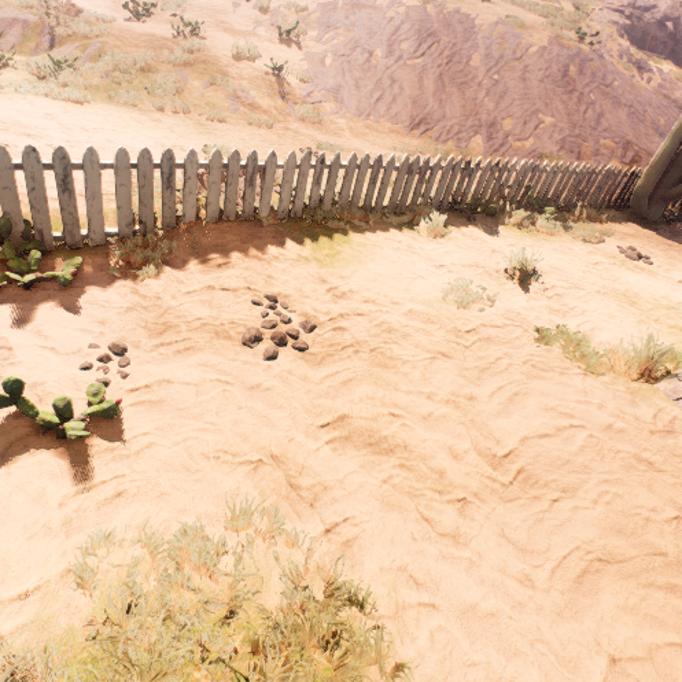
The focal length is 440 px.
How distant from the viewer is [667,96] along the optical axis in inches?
667

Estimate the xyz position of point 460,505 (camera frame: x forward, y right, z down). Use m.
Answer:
(3.07, 0.78, 1.08)

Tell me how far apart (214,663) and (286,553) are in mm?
607

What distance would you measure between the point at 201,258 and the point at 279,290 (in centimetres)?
92

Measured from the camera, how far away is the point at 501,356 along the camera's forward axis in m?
4.27

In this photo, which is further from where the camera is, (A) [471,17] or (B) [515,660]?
(A) [471,17]

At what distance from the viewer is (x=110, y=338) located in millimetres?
3442

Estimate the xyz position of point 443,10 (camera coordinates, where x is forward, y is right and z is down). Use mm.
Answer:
(14662, 3472, -11323)

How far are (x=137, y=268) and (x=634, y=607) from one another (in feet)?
15.4

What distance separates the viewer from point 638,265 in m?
7.65

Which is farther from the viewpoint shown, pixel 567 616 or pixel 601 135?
pixel 601 135

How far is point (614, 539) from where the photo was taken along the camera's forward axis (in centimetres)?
302

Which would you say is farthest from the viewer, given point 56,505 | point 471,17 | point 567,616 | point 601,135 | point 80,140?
point 471,17

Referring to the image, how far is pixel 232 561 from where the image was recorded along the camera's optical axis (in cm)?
234

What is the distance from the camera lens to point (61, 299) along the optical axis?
3665mm

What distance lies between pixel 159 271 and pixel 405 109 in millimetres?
11110

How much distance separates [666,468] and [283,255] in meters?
3.93

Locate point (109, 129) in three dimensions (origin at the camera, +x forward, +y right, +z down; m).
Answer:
(7.17, -4.07, -3.71)

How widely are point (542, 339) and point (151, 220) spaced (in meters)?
4.32

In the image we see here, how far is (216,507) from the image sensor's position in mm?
2579

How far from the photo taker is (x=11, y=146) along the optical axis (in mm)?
5561

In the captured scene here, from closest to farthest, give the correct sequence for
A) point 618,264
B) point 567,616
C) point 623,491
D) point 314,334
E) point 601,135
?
point 567,616 < point 623,491 < point 314,334 < point 618,264 < point 601,135

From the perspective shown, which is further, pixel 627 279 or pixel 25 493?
pixel 627 279
